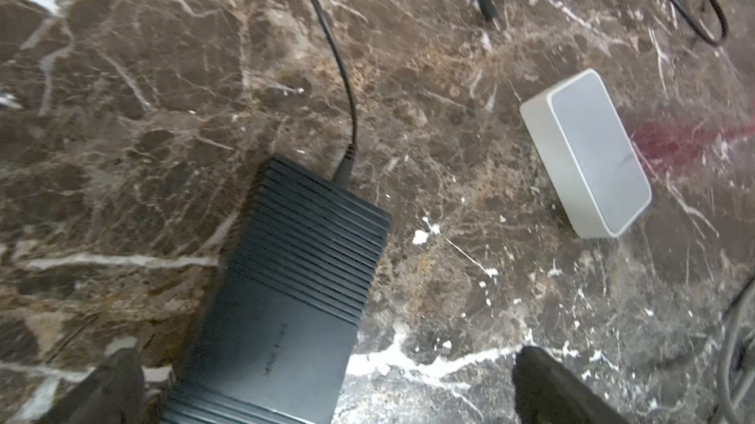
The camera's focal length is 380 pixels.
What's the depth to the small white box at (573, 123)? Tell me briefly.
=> Depth: 26.3 centimetres.
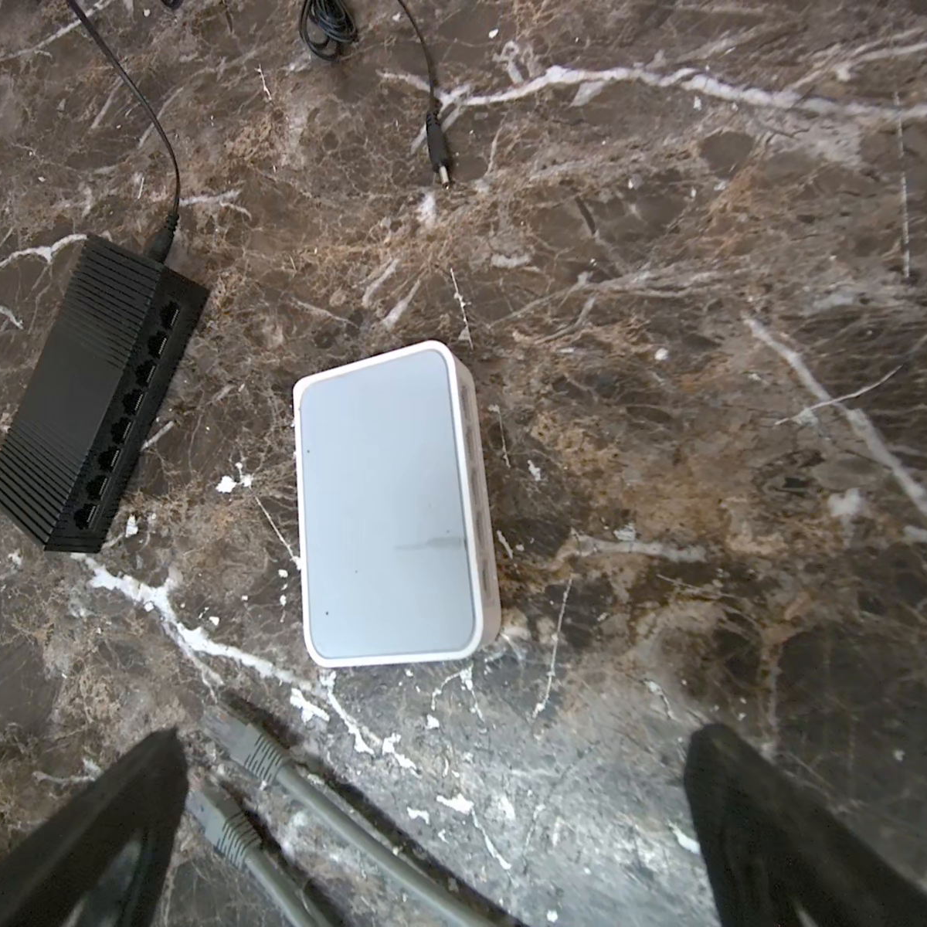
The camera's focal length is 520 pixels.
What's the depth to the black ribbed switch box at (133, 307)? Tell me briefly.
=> Depth: 25.4 centimetres.
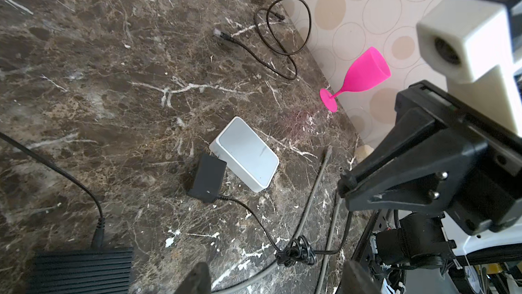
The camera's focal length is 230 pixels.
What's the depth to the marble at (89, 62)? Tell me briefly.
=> Depth: 28.1 centimetres.
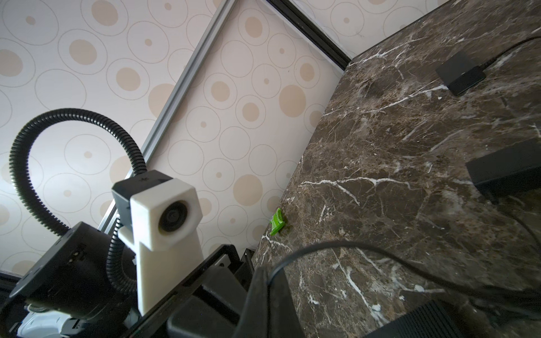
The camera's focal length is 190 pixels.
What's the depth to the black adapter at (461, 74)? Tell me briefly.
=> Depth: 25.8 centimetres.
